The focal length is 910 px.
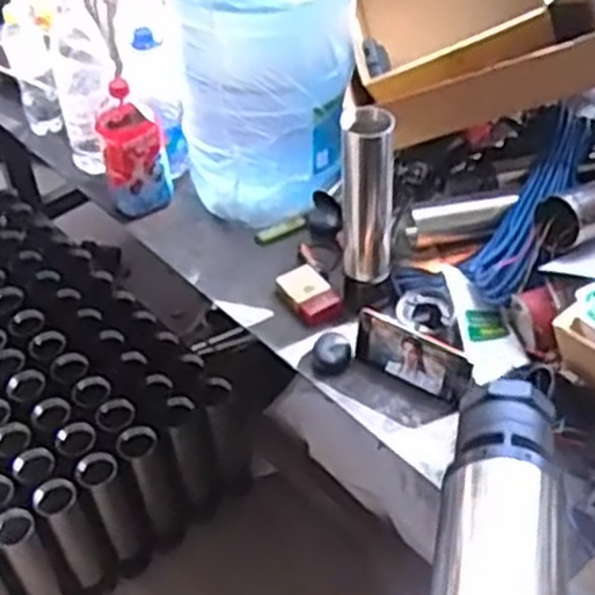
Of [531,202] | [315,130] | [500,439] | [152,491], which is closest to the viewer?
[500,439]

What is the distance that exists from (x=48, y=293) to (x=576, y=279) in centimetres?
109.3

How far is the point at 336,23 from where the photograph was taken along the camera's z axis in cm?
128.0

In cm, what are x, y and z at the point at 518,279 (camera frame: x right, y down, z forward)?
(29.5, -2.4, 120.7)

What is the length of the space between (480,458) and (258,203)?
3.198 feet

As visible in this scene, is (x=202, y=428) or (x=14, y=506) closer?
(x=14, y=506)

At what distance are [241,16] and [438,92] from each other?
292 millimetres

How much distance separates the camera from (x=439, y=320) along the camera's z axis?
1.169 metres

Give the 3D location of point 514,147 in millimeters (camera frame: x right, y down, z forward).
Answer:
(341, -236, 1412)

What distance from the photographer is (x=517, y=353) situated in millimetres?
1205

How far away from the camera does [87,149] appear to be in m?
1.575

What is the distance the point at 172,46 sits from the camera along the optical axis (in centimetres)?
146.1

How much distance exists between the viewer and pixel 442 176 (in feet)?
4.417

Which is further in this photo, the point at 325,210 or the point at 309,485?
the point at 309,485

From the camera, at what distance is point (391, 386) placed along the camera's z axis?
3.871 feet

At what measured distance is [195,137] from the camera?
1475mm

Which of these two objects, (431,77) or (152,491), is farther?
(152,491)

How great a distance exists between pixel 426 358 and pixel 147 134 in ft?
1.827

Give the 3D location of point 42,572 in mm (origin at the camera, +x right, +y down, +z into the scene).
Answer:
(-425, 459, 1556)

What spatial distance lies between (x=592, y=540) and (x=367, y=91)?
71.2 centimetres

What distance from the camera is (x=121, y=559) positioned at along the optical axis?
1676 mm

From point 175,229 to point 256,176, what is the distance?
156 mm

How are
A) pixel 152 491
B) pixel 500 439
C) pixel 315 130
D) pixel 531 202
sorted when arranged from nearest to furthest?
pixel 500 439
pixel 531 202
pixel 315 130
pixel 152 491
